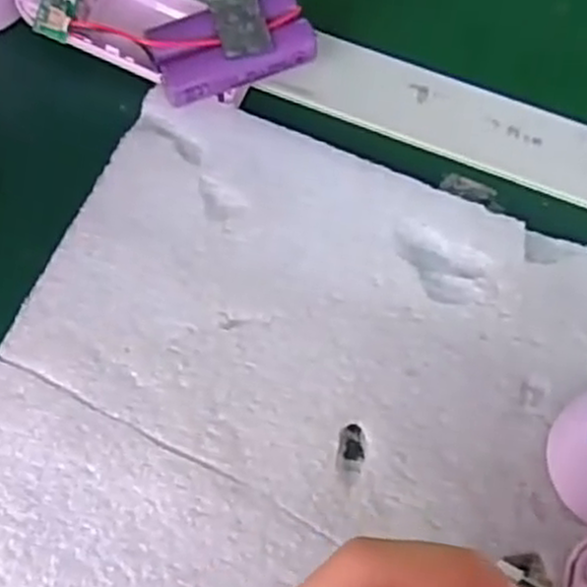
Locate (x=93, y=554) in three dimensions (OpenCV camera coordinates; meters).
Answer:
(-0.071, 0.092, 0.264)

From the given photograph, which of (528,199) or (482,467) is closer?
(482,467)

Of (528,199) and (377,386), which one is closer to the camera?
(377,386)

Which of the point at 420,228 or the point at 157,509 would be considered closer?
the point at 157,509

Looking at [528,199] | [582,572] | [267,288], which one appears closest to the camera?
[582,572]

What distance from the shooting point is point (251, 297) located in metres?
0.309

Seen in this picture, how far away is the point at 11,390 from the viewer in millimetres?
286

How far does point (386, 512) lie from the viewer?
10.98 inches

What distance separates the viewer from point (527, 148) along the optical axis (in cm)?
35.9

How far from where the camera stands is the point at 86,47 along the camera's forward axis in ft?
1.138

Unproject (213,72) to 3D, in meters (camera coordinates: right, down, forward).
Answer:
(-0.034, -0.092, 0.334)

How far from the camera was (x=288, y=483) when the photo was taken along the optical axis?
28.0 centimetres

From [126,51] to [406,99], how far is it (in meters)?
0.127

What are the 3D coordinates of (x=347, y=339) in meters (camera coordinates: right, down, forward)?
(0.021, 0.018, 0.305)

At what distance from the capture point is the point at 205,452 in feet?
0.919

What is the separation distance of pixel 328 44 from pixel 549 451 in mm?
209

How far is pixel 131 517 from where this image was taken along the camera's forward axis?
10.61 inches

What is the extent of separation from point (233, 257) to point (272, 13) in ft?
0.352

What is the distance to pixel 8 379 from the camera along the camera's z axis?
0.946 feet

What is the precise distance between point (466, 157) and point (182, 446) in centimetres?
18.2

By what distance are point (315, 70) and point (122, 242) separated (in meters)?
0.124

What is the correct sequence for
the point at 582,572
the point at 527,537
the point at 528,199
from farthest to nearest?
1. the point at 528,199
2. the point at 527,537
3. the point at 582,572

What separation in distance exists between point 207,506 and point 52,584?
0.198 ft
